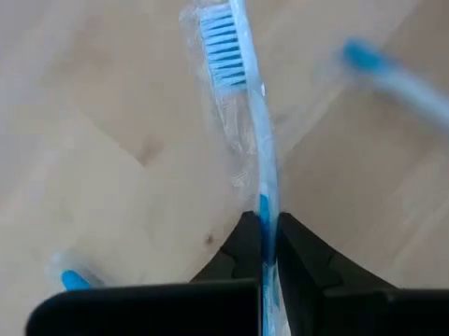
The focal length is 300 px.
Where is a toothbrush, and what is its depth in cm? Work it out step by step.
Pixel: (395, 80)
Endpoints: (433, 119), (447, 96)
Apparent size = sqrt((447 - 433)**2 + (119 - 96)**2) = 27 px
True size ~ 1.1 cm
Distance = focal length * true size / apparent size = 300 * 1.1 / 27 = 12.2 cm
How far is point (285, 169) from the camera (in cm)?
13.3
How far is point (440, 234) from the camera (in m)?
0.127
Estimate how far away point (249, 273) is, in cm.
6.4
